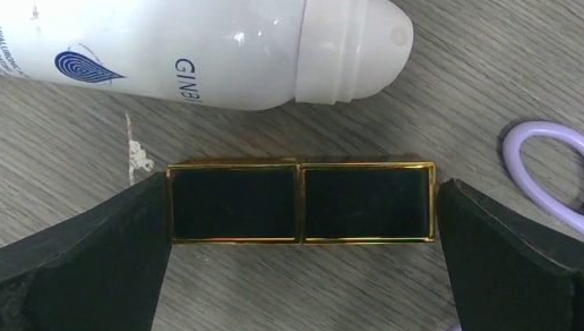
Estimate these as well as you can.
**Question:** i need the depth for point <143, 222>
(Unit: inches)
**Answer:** 4.9 inches.

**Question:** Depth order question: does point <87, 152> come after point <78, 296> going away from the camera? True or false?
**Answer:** True.

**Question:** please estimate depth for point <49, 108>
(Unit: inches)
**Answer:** 6.4 inches.

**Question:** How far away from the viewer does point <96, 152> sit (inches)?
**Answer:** 6.4 inches.

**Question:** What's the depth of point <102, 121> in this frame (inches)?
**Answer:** 6.3 inches.

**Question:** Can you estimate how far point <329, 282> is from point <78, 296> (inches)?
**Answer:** 3.4 inches.

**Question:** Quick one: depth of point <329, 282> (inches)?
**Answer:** 6.3 inches.

